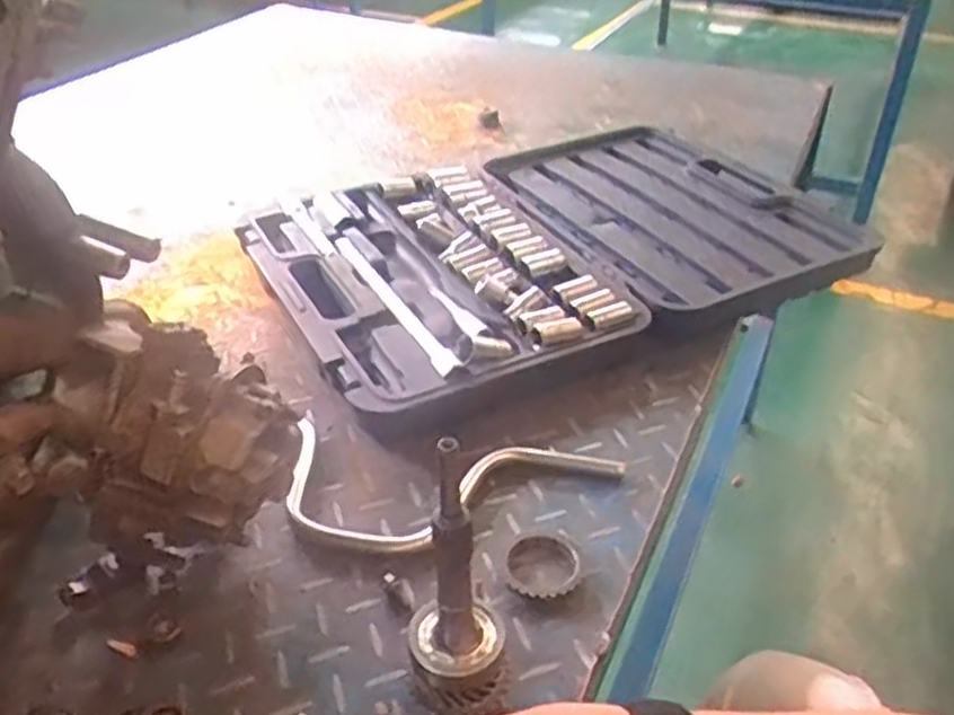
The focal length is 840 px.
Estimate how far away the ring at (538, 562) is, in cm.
53.5
